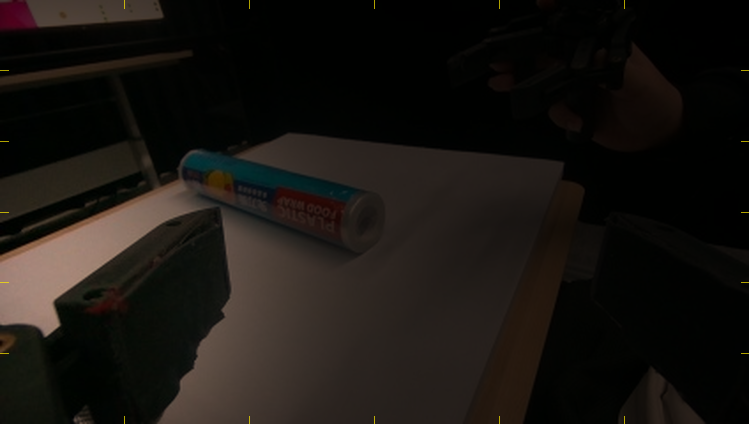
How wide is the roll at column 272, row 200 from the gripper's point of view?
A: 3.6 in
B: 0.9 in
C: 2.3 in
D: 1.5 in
C
